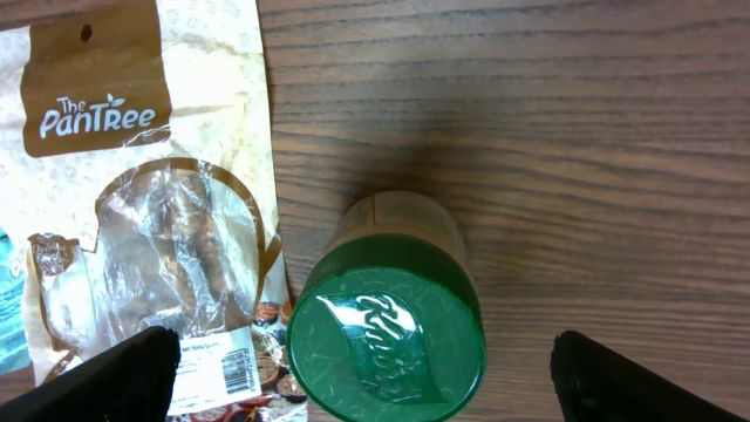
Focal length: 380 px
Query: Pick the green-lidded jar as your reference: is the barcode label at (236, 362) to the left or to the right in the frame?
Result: left
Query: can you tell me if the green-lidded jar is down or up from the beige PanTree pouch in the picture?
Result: down
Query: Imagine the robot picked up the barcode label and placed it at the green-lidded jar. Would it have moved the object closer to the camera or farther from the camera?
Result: closer
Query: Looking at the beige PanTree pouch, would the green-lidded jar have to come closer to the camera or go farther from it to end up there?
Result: farther
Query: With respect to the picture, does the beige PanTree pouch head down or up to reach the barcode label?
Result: down
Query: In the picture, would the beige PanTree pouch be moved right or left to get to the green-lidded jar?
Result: right
